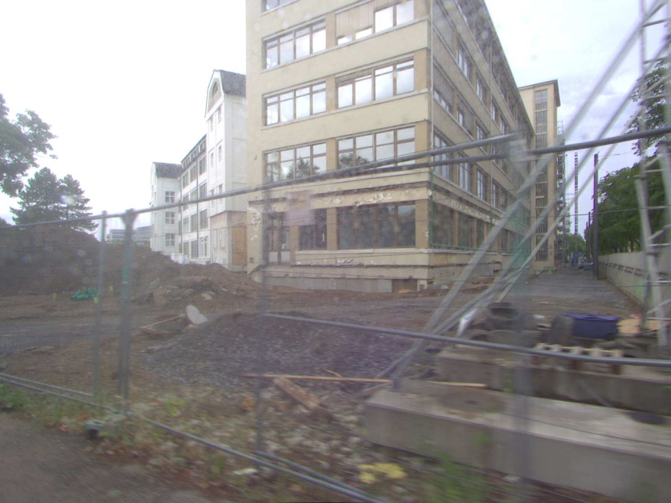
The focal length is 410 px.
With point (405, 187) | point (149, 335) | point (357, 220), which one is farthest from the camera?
point (357, 220)

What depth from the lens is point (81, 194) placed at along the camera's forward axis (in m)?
72.2

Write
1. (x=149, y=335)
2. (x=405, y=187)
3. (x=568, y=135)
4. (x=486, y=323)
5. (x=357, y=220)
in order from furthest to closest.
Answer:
(x=357, y=220)
(x=405, y=187)
(x=149, y=335)
(x=486, y=323)
(x=568, y=135)

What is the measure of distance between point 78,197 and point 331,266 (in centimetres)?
6572

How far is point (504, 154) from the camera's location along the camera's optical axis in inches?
78.7

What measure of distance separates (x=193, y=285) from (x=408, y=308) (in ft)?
24.9

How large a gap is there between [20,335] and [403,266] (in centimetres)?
1836

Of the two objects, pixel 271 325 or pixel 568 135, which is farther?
pixel 271 325

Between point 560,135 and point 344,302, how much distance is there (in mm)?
12909

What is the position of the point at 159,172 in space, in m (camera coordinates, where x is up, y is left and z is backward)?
(14.69, 34.00, -78.67)

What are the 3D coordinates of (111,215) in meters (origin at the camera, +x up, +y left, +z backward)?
(0.34, 2.22, -4.02)

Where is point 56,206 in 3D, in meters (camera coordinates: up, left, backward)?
(7.38, 47.87, -69.31)

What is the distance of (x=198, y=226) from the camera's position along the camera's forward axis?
6485cm

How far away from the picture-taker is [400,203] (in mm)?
23853

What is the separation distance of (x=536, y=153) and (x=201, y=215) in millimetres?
66763

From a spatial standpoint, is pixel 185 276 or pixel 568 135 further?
pixel 185 276

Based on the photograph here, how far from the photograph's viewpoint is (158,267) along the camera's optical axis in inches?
758

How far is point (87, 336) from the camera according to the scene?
8.44 m

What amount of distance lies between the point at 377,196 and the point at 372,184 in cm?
77

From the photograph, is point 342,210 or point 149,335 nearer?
point 149,335

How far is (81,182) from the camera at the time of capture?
74.2m

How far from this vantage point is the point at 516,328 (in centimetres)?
553

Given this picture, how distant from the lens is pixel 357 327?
23.0 feet
